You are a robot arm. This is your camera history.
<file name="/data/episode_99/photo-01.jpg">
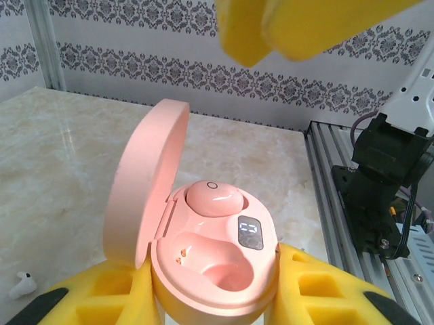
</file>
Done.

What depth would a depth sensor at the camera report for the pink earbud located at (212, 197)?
9.4 cm
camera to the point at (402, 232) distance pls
36.3 cm
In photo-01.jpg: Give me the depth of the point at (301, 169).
50.9 cm
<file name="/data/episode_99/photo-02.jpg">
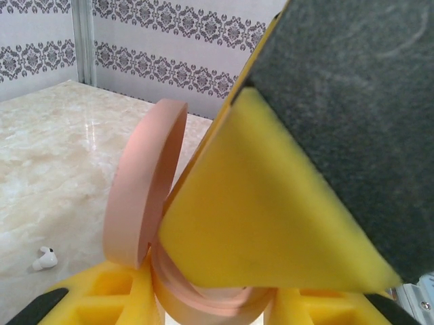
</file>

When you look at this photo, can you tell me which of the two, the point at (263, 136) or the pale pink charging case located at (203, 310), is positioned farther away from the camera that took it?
the pale pink charging case located at (203, 310)
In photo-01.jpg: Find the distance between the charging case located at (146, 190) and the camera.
5.6 cm
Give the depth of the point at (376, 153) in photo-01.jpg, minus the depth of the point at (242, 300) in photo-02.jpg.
28.7 cm
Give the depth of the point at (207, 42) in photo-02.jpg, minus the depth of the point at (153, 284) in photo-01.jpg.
60.1 cm
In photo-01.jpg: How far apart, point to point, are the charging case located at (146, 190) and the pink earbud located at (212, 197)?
4.1 cm
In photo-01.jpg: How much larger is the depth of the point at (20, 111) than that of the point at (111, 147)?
7.9 cm
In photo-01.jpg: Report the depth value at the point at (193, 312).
6.6 cm
